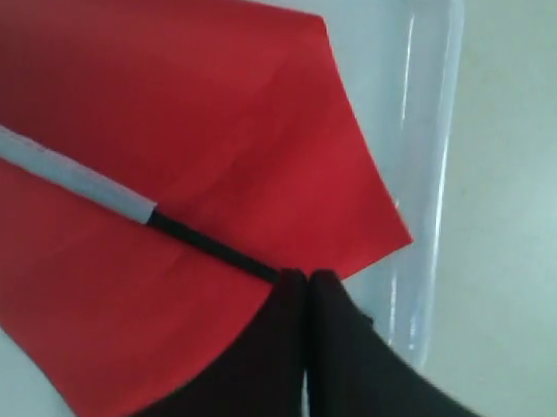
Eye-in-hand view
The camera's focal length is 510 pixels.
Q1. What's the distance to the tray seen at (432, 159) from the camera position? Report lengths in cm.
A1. approx. 22.5 cm

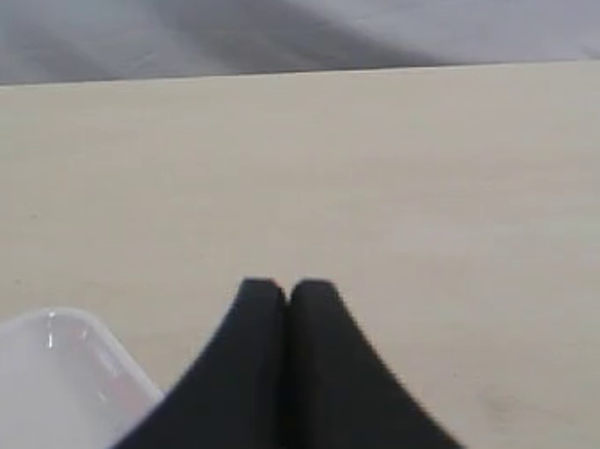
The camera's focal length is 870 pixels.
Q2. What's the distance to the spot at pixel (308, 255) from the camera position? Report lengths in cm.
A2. approx. 49.9 cm

